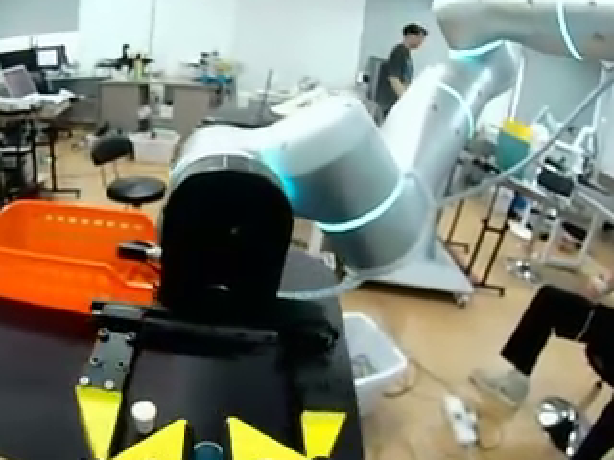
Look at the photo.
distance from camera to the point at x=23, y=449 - 26cm
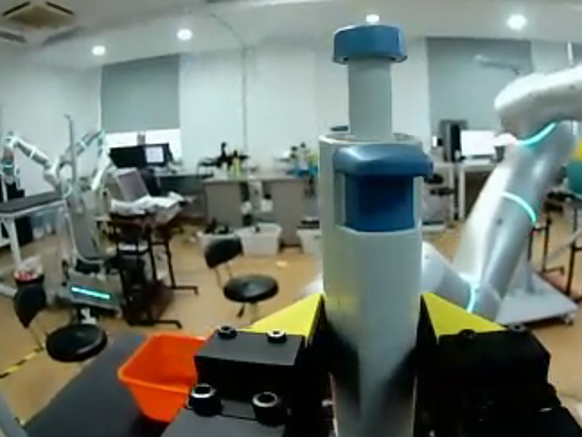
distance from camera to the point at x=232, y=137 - 538cm
